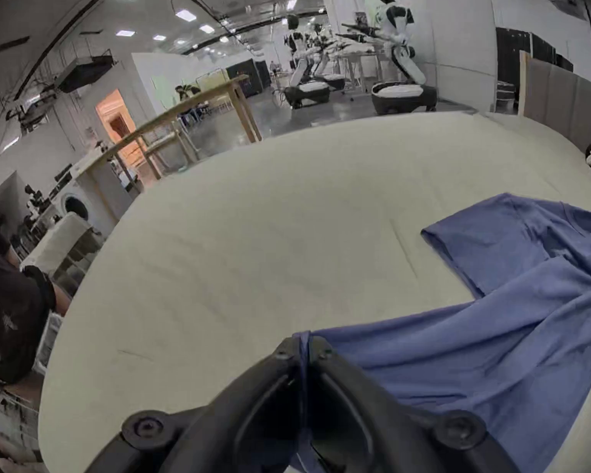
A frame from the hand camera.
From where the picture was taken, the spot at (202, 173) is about 758mm away.
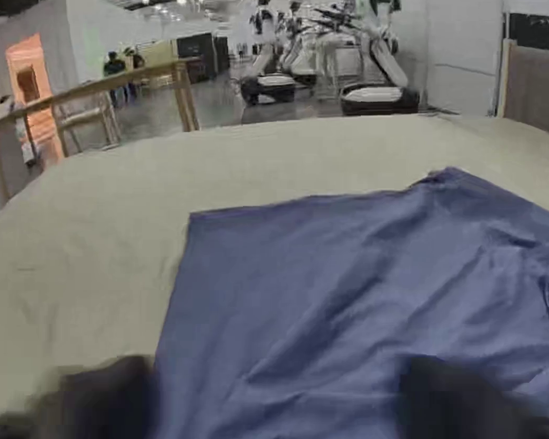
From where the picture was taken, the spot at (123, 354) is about 274mm away.
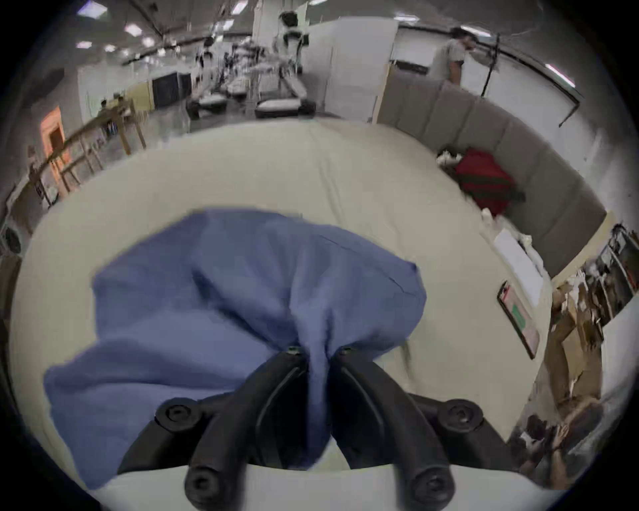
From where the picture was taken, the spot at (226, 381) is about 114mm away.
